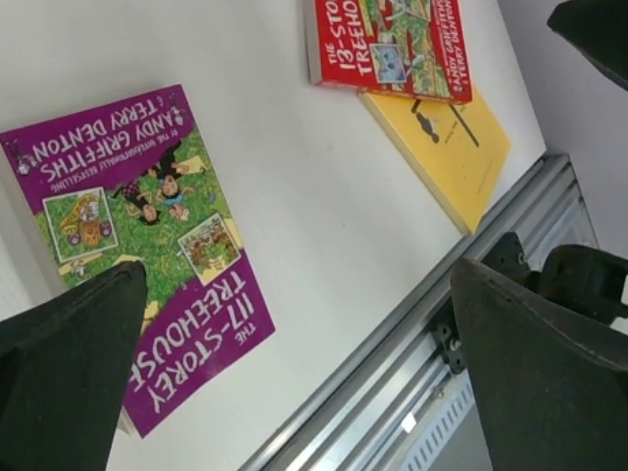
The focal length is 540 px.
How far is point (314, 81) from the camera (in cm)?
47.5
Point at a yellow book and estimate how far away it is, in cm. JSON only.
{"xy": [455, 146], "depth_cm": 59.6}
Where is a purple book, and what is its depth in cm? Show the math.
Pixel: (118, 180)
Opposite edges: (88, 109), (208, 378)
Apparent span = √((208 − 88)² + (378 − 109)²) = 295 px
True span ≈ 19.5 cm
Depth = focal length × true span ÷ apparent span = 540 × 19.5 ÷ 295 = 35.7 cm
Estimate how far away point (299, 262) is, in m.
0.459
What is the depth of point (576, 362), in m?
0.081
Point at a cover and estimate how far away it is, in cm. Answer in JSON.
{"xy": [385, 27], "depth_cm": 52.1}
